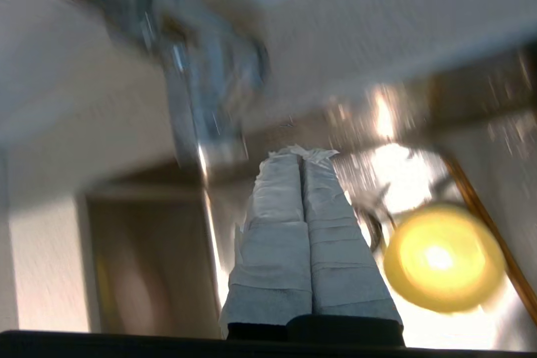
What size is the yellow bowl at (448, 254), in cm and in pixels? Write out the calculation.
Real span ≈ 12.4 cm
Edges: (411, 301), (478, 219)
Apparent span = √((478 − 411)² + (301 − 219)²) = 106 px
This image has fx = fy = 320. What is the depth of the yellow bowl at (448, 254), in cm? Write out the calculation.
Depth = focal length × real span ÷ apparent span = 320 × 12.4 ÷ 106 = 37.4 cm
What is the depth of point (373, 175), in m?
0.425
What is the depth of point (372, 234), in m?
0.426
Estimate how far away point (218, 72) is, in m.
0.208
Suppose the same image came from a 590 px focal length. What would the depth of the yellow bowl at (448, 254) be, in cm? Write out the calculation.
Depth = focal length × real span ÷ apparent span = 590 × 12.4 ÷ 106 = 69.0 cm
